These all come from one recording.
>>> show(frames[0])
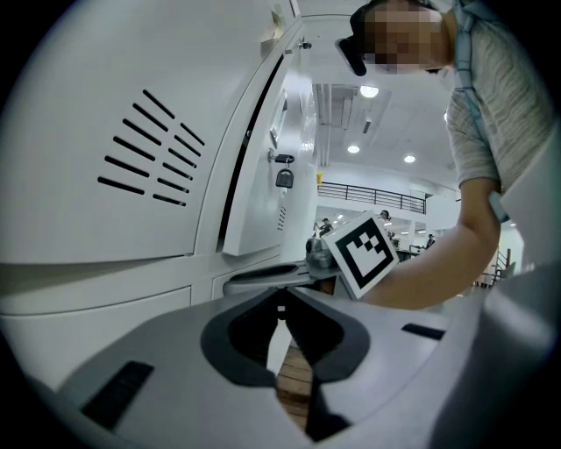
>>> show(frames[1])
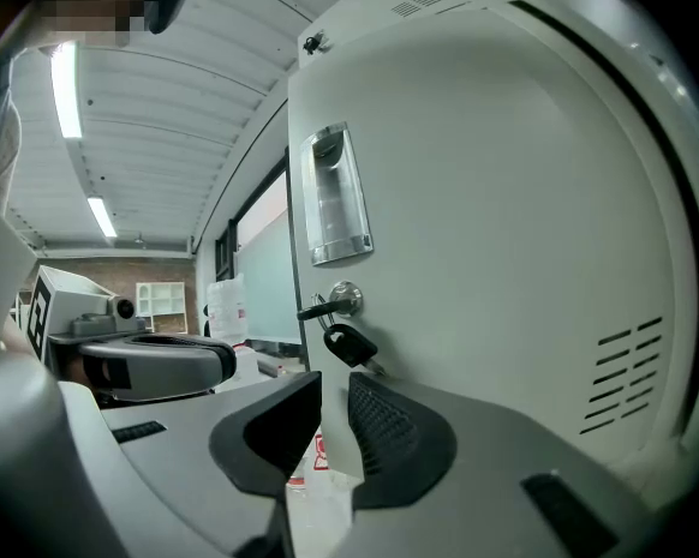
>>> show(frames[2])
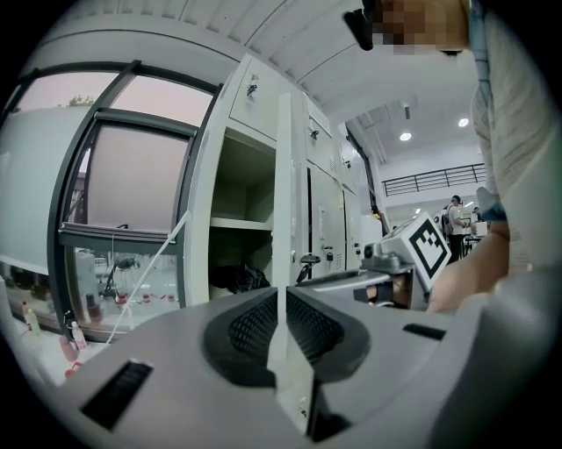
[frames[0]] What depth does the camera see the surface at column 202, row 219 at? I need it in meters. 0.115
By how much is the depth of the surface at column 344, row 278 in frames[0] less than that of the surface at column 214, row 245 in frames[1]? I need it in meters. 2.977
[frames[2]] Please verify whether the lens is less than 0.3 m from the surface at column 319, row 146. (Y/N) N
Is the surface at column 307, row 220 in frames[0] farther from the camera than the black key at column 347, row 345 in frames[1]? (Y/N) Y
